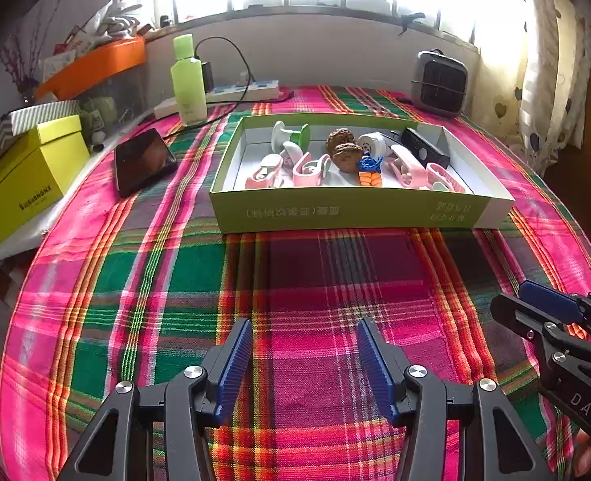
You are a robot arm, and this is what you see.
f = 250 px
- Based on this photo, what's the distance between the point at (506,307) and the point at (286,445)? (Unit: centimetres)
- 14.2 centimetres
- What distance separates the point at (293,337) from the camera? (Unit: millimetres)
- 121 millimetres
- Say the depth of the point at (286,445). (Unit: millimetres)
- 83 millimetres
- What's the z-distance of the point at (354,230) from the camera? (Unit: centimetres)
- 17.0 centimetres
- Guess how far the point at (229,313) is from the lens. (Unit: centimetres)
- 13.1 centimetres
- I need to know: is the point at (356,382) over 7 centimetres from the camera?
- yes
